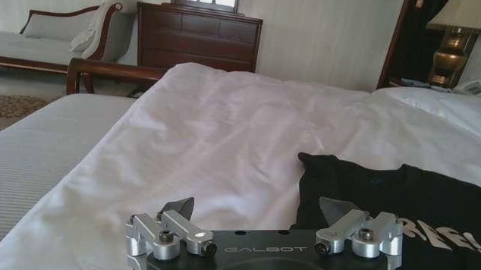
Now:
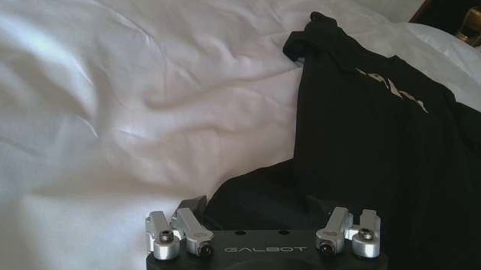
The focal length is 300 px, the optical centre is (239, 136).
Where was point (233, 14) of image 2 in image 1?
[213, 219]
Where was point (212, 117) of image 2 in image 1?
out of view
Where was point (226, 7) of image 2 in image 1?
[203, 209]
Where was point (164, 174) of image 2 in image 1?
out of view
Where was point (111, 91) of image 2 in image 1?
out of view
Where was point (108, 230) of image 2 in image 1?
out of view
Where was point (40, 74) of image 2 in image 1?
out of view
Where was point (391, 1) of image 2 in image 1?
[357, 61]
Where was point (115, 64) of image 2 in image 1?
out of view
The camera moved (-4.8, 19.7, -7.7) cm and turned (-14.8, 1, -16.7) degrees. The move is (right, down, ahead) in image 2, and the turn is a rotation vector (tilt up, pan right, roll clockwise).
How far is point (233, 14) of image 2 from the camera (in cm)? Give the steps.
In image 1: (213, 219)
Lens distortion: small
With the camera's turn undone = (213, 219) rotated by (14.8, -1, 16.7) degrees = (198, 129)
Disparity in y = 129 - 14 = 115 px
Pixels from centre = 129 - 136 = -7 px
Depth = (focal length × move down - pixels from centre × move ahead) / disparity = (300 × 19.7 - (-7) × (-7.7)) / 115 = (5910 - 53.9) / 115 = 5856.1 / 115 = 50.9 cm
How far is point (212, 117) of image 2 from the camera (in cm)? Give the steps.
In image 1: out of view, so can't triangulate
Estimated depth ≈ 28.2 cm
